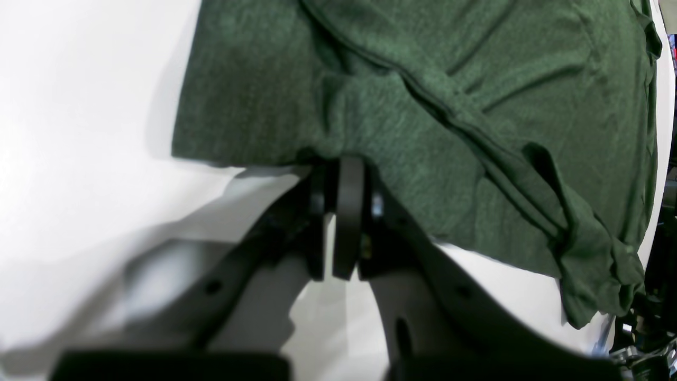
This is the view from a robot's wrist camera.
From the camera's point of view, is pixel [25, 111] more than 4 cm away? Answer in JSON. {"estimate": true}
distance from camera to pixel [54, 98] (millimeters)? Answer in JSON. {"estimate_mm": 83}
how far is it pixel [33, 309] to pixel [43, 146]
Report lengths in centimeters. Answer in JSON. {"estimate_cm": 4.9}
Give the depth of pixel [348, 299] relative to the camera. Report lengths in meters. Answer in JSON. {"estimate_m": 0.147}
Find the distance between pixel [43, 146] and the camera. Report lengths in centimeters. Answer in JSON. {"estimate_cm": 8.2}
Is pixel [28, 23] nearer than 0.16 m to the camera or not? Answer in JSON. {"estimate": true}
